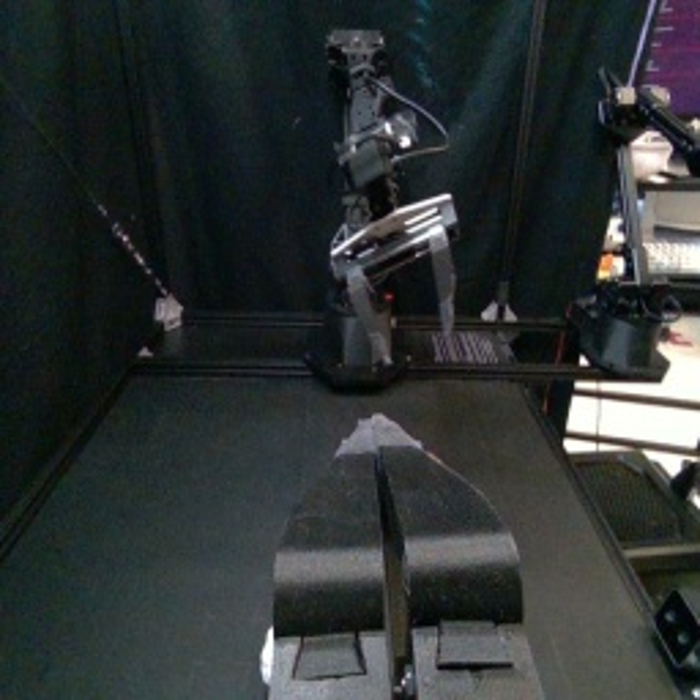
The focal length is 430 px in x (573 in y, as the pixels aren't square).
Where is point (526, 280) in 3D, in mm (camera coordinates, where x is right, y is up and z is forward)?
(458, 135, 1106)

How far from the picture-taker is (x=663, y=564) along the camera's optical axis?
2.587ft

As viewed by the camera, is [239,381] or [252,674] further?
[239,381]

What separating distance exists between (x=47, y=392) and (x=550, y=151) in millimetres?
1100

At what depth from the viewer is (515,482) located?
0.64 metres

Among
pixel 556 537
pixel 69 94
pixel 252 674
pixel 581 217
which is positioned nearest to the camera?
pixel 252 674

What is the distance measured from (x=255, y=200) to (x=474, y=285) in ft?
1.89

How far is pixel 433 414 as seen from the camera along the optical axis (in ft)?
2.53

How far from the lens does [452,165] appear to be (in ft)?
3.33

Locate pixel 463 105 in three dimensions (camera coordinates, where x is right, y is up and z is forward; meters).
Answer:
(0.262, 0.423, 0.983)

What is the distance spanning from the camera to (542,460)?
67.4 centimetres

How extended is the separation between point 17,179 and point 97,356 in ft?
0.91

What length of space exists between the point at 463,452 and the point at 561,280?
58.1 centimetres

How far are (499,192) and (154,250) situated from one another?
0.84 m

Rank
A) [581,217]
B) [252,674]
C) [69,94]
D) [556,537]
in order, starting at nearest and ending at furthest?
1. [252,674]
2. [556,537]
3. [69,94]
4. [581,217]

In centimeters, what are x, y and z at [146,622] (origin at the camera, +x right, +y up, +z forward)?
(-22.8, -22.8, 47.5)

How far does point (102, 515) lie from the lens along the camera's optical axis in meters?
0.60

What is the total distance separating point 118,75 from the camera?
903 mm

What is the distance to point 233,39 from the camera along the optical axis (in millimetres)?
942

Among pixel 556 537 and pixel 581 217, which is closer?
pixel 556 537

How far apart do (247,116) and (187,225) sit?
25.6 centimetres

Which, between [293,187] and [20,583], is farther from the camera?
[293,187]

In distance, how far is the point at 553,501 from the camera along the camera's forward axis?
611 mm
